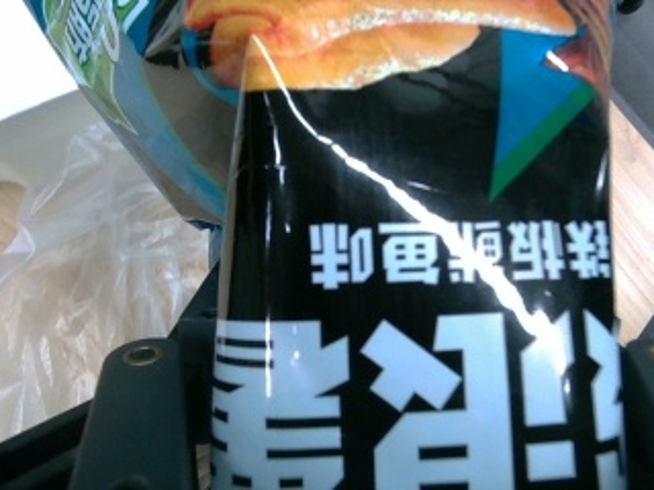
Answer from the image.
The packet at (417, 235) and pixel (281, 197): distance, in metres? 0.020 metres.
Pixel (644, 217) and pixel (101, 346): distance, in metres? 0.417 metres.
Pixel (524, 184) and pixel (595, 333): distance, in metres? 0.023 metres.
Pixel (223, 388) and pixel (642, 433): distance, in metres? 0.061 metres.
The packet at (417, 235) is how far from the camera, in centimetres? 6.1 centimetres.
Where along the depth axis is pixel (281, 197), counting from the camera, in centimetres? 6.1 centimetres.
